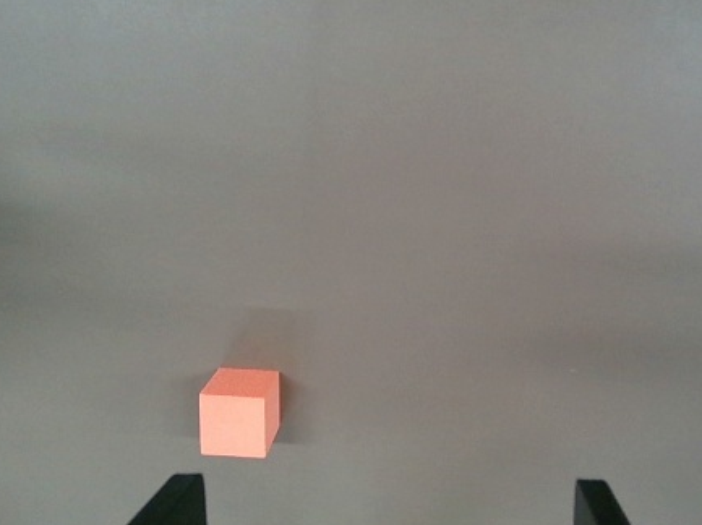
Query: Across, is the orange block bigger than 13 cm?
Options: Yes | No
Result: No
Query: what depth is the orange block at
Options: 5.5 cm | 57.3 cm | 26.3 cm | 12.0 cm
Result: 57.3 cm
